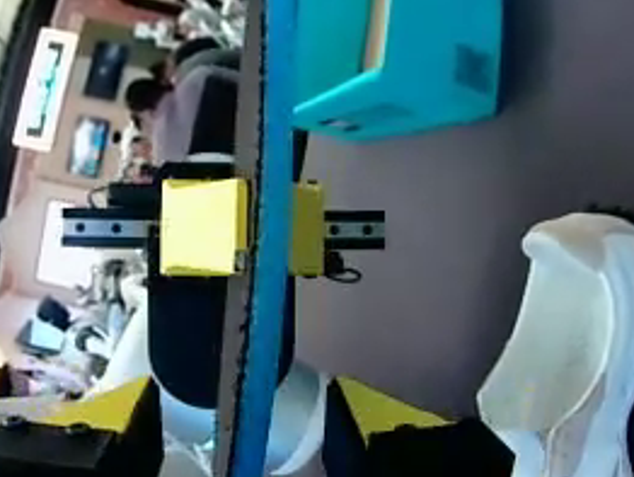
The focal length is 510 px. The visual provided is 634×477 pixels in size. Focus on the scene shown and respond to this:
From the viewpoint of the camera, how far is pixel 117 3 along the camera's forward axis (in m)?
6.259

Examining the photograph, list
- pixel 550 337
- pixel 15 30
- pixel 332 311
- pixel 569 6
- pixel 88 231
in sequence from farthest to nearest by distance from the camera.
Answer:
pixel 15 30, pixel 332 311, pixel 569 6, pixel 550 337, pixel 88 231

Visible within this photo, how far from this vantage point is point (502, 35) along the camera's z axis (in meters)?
0.486

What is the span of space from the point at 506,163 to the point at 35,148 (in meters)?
7.302

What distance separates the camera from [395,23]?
437 mm

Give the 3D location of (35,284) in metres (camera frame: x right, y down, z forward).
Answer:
(-3.975, 0.728, 6.459)

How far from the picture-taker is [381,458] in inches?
3.41

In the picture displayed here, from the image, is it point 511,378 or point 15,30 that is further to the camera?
point 15,30

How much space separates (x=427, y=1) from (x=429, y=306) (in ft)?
1.056

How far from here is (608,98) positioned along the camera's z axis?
354mm

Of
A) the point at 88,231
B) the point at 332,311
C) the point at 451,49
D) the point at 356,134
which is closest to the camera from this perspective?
the point at 88,231

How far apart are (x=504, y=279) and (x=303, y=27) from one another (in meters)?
0.531

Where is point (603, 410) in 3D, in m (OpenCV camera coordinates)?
(0.161, 0.097, 0.239)

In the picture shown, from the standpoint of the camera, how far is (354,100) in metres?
0.544

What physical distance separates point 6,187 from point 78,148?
128.2cm

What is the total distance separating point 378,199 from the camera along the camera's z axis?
714 millimetres

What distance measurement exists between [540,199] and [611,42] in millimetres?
150

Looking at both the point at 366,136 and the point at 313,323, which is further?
the point at 313,323

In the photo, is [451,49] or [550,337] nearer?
[550,337]

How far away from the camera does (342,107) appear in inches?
23.33

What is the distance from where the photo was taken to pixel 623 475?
0.851 ft

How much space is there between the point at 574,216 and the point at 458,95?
0.237m

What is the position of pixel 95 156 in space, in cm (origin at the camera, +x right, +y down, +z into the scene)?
(-305.3, -112.0, 652.3)
